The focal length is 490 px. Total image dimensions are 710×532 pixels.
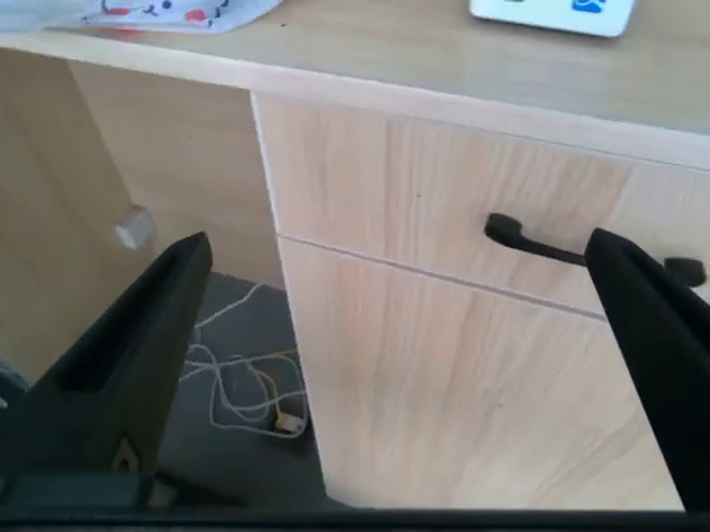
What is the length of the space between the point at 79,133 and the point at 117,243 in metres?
0.318

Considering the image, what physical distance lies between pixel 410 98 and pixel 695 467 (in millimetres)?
222

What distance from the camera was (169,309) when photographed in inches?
3.74

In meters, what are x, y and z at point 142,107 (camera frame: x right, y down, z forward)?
(-0.436, -0.326, 1.003)

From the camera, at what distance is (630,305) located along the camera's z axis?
0.101 m

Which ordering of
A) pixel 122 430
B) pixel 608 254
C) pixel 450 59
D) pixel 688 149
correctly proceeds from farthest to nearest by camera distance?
pixel 450 59 → pixel 688 149 → pixel 608 254 → pixel 122 430

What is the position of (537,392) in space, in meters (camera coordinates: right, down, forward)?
(0.176, 0.123, 0.463)

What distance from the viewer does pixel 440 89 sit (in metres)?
0.261

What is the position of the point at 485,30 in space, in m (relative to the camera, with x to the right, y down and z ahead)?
(0.082, -0.149, 0.303)

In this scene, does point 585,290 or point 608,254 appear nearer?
point 608,254

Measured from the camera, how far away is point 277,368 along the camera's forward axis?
1.194 meters

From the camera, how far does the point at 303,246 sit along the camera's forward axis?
0.397 m

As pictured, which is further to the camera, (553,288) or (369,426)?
(369,426)

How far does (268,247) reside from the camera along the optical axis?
1.237m

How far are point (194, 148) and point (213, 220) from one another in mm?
236

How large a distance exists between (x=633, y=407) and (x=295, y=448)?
2.737 feet

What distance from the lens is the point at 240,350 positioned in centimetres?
123.3

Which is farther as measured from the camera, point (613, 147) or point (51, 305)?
point (51, 305)

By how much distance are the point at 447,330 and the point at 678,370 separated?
1.131 ft

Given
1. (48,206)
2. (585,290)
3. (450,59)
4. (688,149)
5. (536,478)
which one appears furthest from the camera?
(48,206)

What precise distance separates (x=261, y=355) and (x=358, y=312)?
2.712 feet

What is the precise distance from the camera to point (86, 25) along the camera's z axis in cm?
29.9

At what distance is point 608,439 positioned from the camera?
497mm
